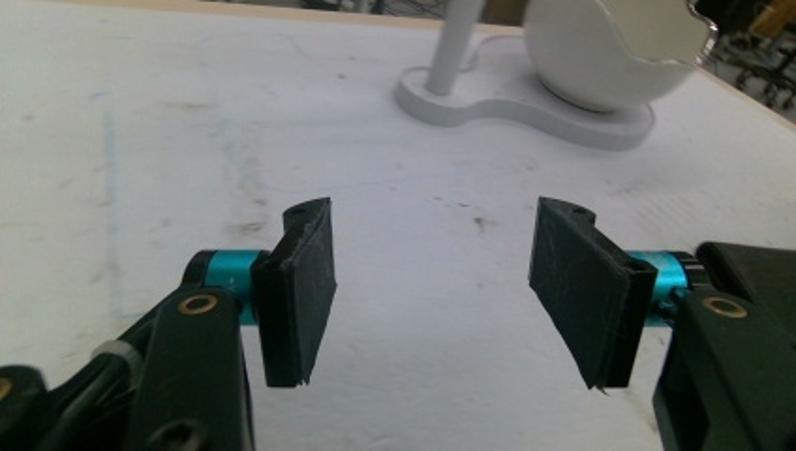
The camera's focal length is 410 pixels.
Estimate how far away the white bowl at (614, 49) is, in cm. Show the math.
Real size ≈ 12.4 cm
Edges: (530, 55), (704, 55)
Size in the image = 704 - 530 = 174 px
Depth = focal length * real size / size in the image = 410 * 12.4 / 174 = 29.2 cm
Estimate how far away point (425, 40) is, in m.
0.381
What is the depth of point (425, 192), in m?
0.232
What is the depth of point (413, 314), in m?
0.175
